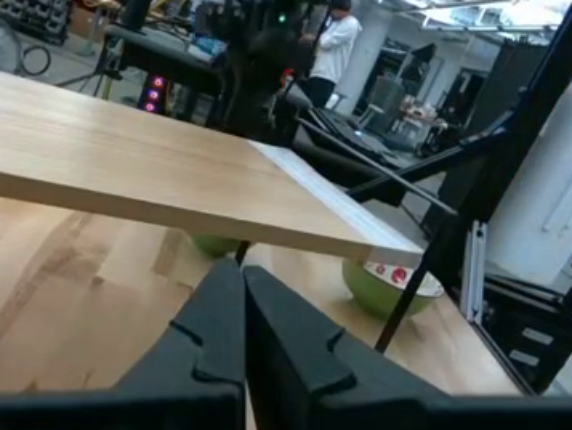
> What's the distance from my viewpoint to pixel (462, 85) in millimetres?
3943 mm
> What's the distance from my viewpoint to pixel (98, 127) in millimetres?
338 mm
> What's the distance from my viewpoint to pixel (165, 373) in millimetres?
62 mm
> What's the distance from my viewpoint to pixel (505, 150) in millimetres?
779 mm
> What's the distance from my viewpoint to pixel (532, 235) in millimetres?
3906 mm
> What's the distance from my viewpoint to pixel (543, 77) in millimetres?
731 mm
